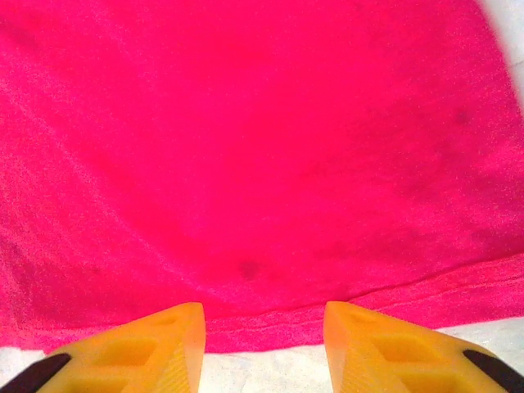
**Question:** What planar nudge makes the fingers point straight at the red knit fabric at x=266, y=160?
**Answer:** right 0.2 cm, then up 2.5 cm

**Question:** Measured only along the gripper's pointing direction, how far away from the fingertips is the red knit fabric?
**Answer:** 6.6 cm

